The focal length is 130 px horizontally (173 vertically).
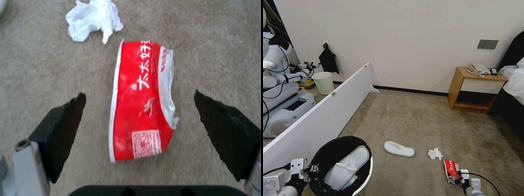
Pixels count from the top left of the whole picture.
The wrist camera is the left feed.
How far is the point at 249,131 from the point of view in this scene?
77 millimetres

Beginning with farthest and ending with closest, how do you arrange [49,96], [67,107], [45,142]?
[49,96], [67,107], [45,142]

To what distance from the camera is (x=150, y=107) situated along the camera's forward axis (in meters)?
0.197

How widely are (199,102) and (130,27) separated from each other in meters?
0.213

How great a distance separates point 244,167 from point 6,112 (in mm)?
289

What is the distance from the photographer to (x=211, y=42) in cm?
29.1

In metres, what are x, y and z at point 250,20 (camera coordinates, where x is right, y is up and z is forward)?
(0.288, 0.141, 0.325)

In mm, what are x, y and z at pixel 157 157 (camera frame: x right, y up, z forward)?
(40, -67, 201)

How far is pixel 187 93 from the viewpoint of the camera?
243 mm

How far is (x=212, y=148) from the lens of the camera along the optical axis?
0.213 metres

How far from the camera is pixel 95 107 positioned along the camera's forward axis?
22.1cm

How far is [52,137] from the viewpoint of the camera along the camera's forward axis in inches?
2.85

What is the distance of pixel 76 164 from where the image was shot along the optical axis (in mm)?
191

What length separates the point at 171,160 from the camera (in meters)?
0.202

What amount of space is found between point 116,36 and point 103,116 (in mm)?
129

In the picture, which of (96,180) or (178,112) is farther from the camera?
(178,112)

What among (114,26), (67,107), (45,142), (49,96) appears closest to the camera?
(45,142)

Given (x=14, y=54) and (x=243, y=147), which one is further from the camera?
(x=14, y=54)

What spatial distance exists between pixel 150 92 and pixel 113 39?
0.406 feet

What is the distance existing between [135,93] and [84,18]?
0.157 m

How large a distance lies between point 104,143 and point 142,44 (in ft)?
0.464

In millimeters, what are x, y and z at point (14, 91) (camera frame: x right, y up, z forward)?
(-190, 8, 220)
